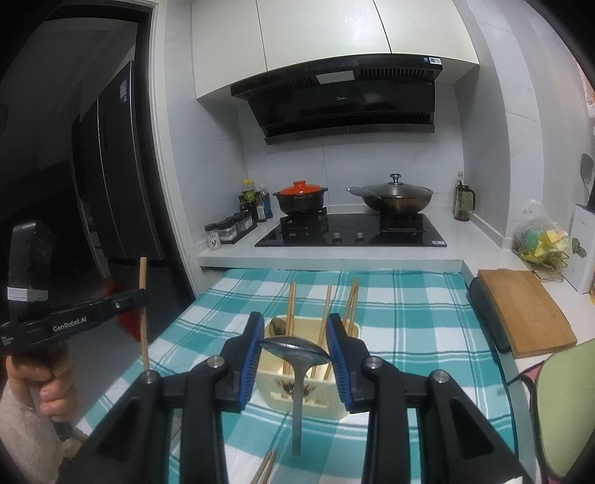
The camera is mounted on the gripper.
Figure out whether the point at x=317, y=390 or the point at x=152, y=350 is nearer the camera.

the point at x=317, y=390

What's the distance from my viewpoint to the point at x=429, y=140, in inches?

36.0 inches

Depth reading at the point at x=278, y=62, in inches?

26.0 inches

